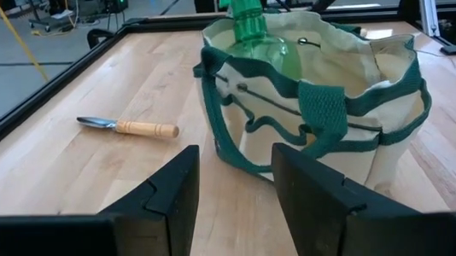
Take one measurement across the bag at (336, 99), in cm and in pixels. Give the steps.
Actual size ≈ 15.6 cm
Edges: (199, 87), (429, 108)
Size in the image = √((429 - 199)² + (108 - 87)²) = 231 px
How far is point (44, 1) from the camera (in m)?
4.196
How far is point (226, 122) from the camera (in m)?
0.233
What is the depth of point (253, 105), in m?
0.199
